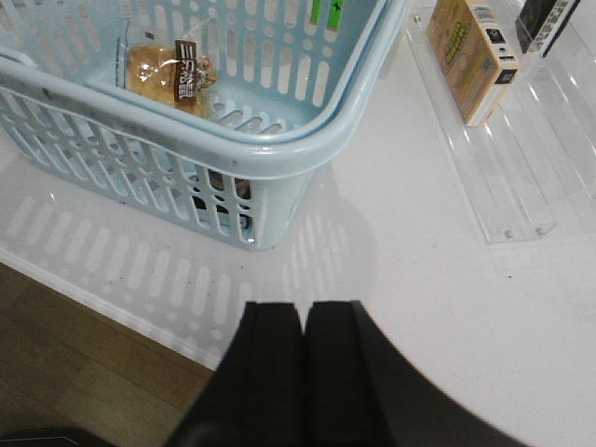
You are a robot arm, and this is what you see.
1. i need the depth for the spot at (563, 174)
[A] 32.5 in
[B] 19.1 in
B
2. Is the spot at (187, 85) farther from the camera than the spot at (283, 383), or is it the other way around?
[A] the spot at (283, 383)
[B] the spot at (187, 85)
B
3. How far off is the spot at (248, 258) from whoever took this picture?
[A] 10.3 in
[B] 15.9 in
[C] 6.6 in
B
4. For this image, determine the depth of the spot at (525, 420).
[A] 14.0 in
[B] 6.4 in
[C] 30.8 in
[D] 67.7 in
A
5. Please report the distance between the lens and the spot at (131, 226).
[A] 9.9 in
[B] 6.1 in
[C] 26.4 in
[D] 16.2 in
D
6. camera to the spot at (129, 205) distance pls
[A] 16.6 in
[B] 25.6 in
A
